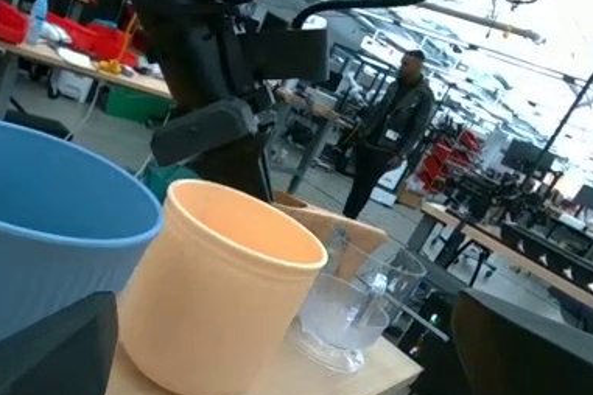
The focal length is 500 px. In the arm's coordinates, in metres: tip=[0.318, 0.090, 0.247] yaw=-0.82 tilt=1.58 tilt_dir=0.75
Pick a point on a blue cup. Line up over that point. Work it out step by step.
Blue cup: pixel (44, 201)
Where the gripper would land: below the image
Offset right in the image ≈ -0.074 m
Offset up in the image ≈ 0.079 m
Image right, in the arm's axes = (cos(yaw), sin(yaw)) = (cos(-0.82), sin(-0.82)) = (0.682, -0.731)
Image up, in the arm's axes = (-sin(yaw), cos(yaw)) = (0.731, 0.682)
Move = offset right · image right + offset up · image up = -0.074 · (0.682, -0.731) + 0.079 · (0.731, 0.682) = (0.007, 0.108) m
Target = tip + move = (0.318, 0.090) + (0.007, 0.108) = (0.325, 0.198) m
Distance to move = √(0.007² + 0.108²) = 0.108 m
Already lined up (within 0.02 m)? 0.108 ≥ 0.02, so no
